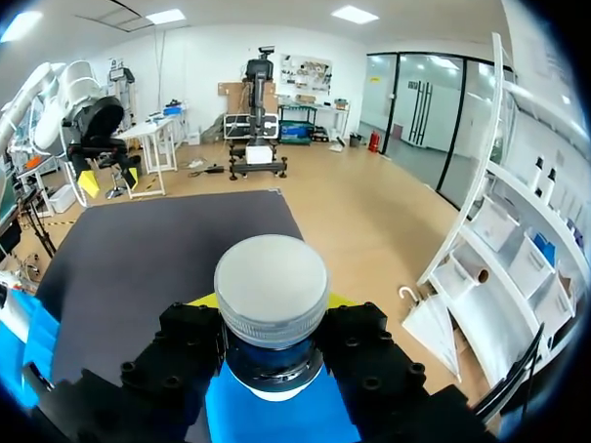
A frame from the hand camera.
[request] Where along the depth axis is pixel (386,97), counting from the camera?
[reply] about 354.9 centimeters
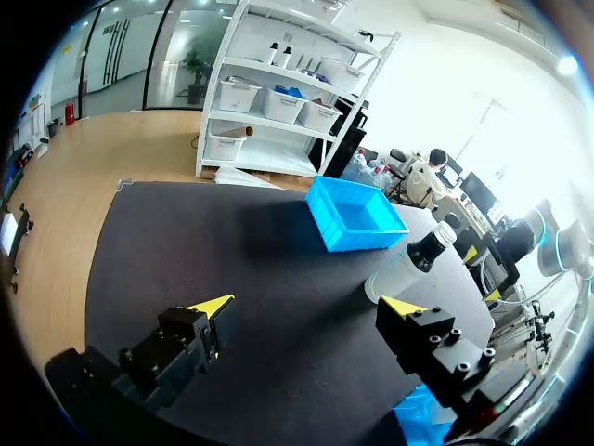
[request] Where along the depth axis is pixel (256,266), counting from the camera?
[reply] about 31.2 centimeters
